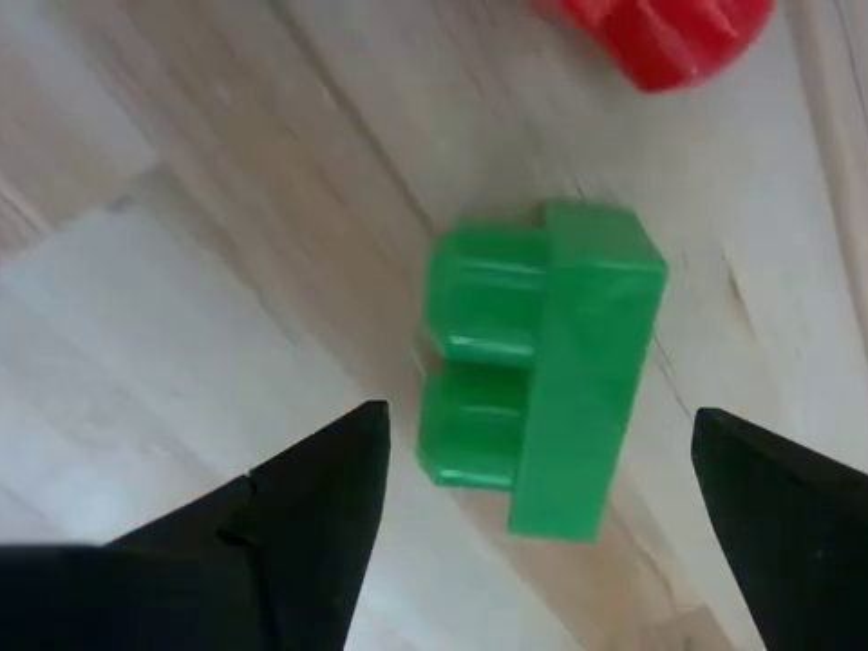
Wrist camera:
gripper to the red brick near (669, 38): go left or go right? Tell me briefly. Right, judging by the image.
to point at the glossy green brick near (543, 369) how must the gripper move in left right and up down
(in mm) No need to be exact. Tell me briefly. Just 1 millimeter left and 13 millimeters up.
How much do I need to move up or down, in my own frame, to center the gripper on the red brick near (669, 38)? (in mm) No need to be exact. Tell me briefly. A correction of 65 millimeters up.
